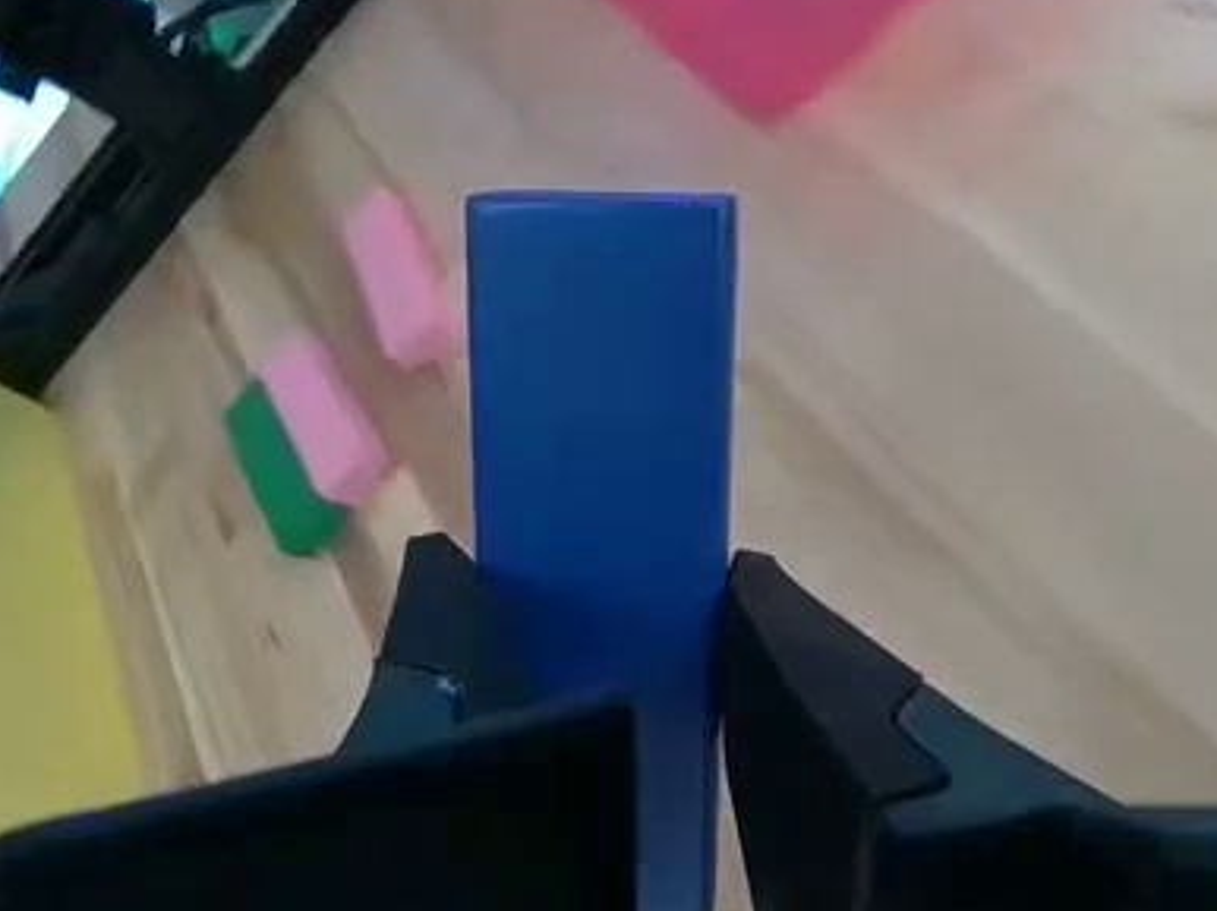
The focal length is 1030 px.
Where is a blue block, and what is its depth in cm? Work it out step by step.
Pixel: (603, 269)
Edge pixels: (477, 557), (726, 557)
Span in the image = 726 - 477 = 249 px
True span ≈ 2.5 cm
Distance from the camera = focal length × true span / span in the image = 1030 × 2.5 / 249 = 10.3 cm
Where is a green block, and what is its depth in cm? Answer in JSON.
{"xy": [301, 515], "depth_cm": 36.2}
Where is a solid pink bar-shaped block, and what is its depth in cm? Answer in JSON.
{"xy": [335, 439], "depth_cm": 36.3}
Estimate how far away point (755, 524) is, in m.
0.277
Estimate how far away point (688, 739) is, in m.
0.106
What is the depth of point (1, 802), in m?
0.343
